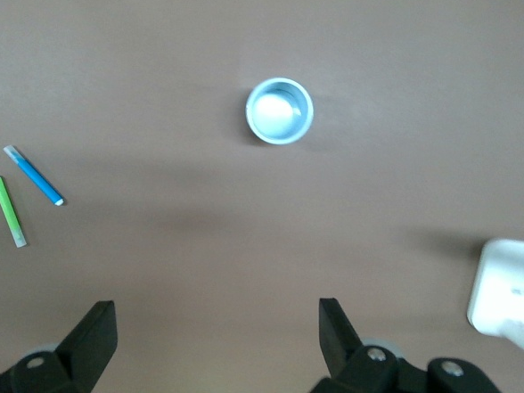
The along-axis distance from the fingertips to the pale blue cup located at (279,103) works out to 41.2 centimeters.
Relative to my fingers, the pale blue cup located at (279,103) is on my right.
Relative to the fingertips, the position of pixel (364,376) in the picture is lower.
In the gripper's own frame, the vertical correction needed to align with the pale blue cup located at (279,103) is 13.7 centimeters up.
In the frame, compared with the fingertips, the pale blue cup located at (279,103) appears higher.
